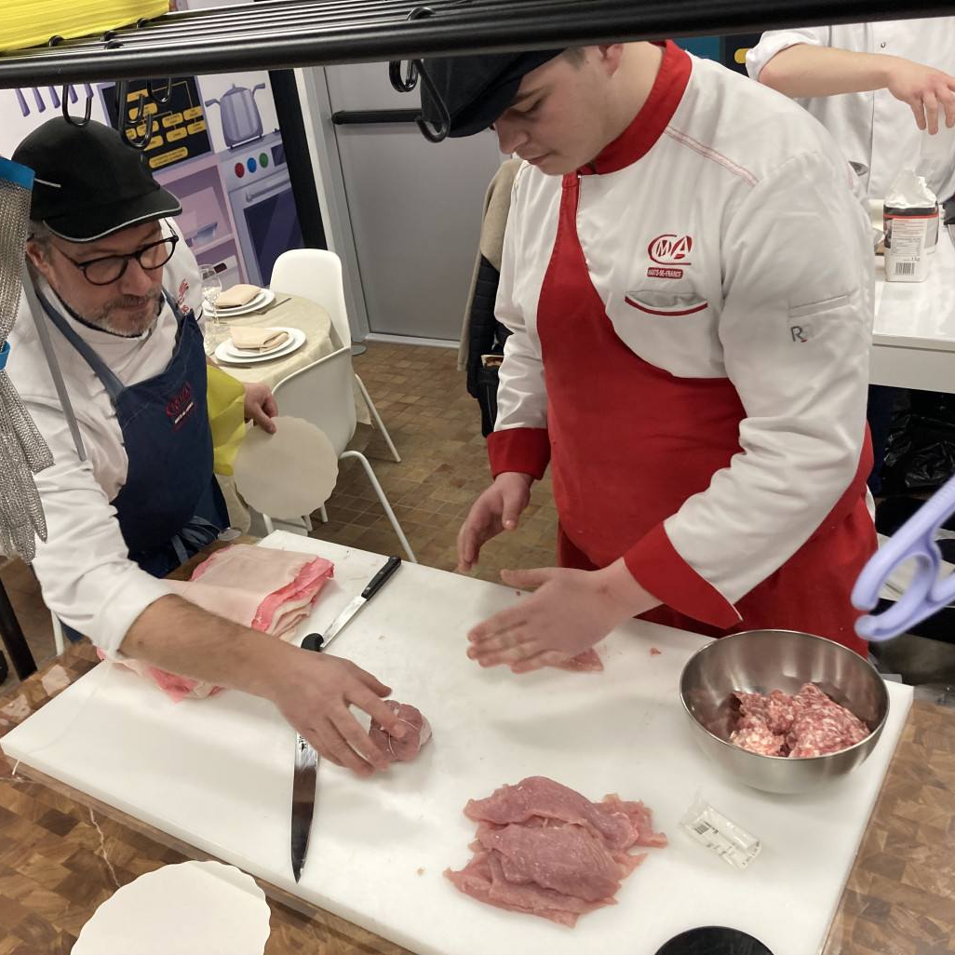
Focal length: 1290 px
Tell me how wide the stainless steel bowl is. (Unit: meters) Format: JSON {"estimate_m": 0.25}
Is the black flat cap near column 89, row 181's width bigger than 0.3 m? Format: JSON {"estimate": false}
How far off is the pile of sliced meat near column 552, row 850 from whoever took this picture (meters)? Format: JSON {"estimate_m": 1.37}
How far away from the viewer does the black flat cap near column 89, row 181 sit (meters)? Format: JSON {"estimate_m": 1.64}
how long is the thing, the pile of sliced meat near column 552, row 850
(Unit: meters) Format: JSON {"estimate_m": 0.24}
